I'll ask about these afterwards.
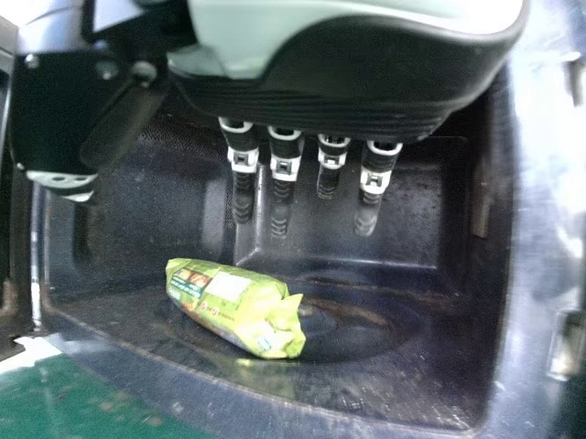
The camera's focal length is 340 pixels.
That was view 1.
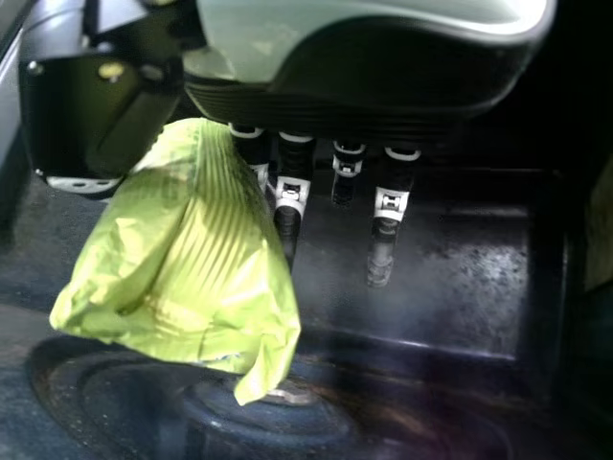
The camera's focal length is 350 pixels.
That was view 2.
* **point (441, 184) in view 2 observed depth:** 12.0 inches.
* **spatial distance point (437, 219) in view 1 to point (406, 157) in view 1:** 3.4 inches.
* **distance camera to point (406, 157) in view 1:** 15.9 inches.
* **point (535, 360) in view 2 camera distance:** 8.6 inches.
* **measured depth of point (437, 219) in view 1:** 15.0 inches.
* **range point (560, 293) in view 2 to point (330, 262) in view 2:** 8.2 inches.
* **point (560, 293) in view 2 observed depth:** 8.9 inches.
